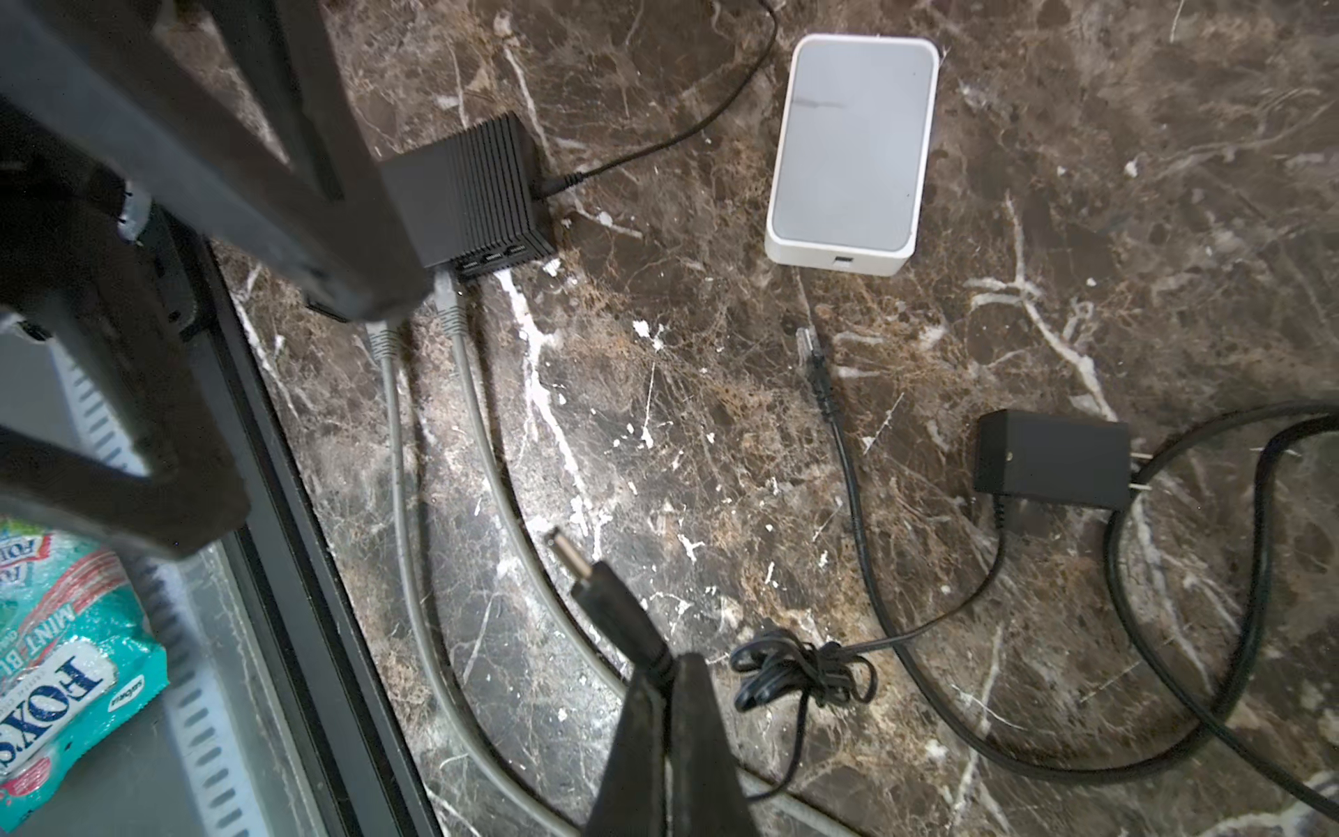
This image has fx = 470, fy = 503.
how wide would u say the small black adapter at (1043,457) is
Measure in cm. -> 3.5
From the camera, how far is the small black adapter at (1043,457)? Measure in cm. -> 20.1
